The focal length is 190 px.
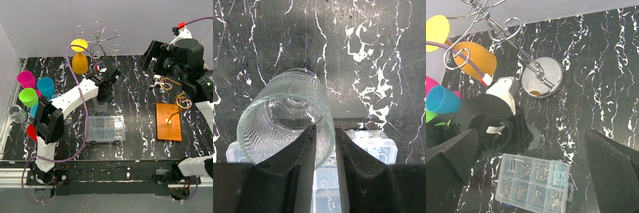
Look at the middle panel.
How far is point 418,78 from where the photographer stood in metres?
0.24

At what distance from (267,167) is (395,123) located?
8.86 inches

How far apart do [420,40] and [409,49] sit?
0.62 inches

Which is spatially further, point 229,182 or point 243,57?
point 243,57

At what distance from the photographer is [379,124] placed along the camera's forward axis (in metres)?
0.26

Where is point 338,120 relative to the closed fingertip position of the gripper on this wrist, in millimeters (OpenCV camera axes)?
(21, 0, 107)

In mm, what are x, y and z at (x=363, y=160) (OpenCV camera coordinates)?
(19, 23, 81)

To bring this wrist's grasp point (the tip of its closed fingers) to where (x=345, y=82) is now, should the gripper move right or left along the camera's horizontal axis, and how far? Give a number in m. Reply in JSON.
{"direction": "right", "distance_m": 0.029}

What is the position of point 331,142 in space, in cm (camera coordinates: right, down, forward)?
(0.9, 2.7, 14.6)

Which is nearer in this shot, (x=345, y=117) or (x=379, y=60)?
(x=379, y=60)

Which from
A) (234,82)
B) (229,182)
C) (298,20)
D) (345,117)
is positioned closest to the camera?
(229,182)

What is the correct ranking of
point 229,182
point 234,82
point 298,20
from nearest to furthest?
point 229,182 < point 298,20 < point 234,82

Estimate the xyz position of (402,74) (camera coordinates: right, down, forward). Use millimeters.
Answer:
(104, -40, 235)

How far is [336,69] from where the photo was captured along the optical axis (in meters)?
0.23

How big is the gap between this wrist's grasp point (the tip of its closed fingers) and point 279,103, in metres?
0.11

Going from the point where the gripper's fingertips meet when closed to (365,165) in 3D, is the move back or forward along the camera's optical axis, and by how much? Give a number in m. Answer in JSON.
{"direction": "back", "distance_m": 0.074}

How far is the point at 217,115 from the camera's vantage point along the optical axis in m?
0.25

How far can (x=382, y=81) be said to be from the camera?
0.779 ft

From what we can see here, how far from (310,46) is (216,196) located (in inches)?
8.11

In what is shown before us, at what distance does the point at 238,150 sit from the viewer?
0.723ft

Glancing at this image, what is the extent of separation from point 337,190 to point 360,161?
0.20m

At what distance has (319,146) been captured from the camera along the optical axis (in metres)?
0.16

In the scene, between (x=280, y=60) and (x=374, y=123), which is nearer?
(x=280, y=60)

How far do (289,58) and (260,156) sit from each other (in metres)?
0.12

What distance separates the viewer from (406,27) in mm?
214

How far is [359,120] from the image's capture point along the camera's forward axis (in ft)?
0.85

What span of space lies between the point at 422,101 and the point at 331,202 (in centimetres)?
18.7
